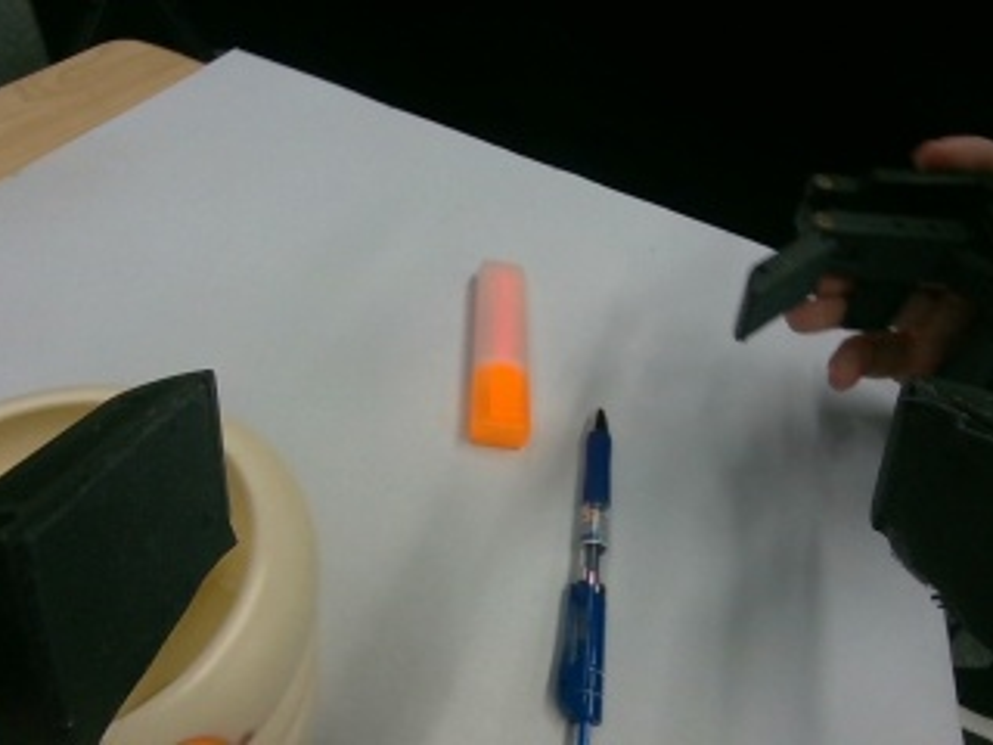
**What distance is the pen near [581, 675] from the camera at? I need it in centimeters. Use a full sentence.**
Seen from the camera, the pen near [581, 675] lies at a depth of 23.0 cm.

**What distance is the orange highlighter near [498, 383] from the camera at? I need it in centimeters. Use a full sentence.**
Seen from the camera, the orange highlighter near [498, 383] lies at a depth of 30.3 cm.

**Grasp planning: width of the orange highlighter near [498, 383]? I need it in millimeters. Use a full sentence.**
Width-wise, the orange highlighter near [498, 383] comes in at 25 mm.

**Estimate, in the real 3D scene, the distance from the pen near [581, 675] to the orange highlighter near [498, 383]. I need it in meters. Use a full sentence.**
In the real scene, the pen near [581, 675] and the orange highlighter near [498, 383] are separated by 0.126 m, point to point.

